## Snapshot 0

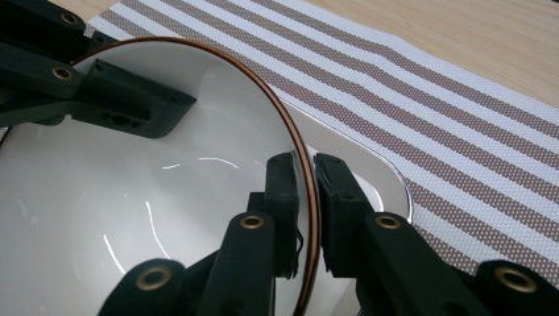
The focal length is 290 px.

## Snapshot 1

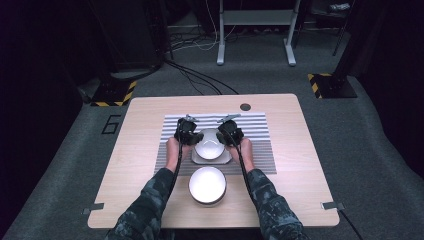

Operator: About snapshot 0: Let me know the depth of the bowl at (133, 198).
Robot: 138 millimeters.
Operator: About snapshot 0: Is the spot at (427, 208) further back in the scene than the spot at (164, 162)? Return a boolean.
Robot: True
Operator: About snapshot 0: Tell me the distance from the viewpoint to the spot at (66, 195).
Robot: 115 millimeters.
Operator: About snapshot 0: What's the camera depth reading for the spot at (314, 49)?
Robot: 224 millimeters.
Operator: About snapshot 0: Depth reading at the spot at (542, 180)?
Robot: 169 millimeters.
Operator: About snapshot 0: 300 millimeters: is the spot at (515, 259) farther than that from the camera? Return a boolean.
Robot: False
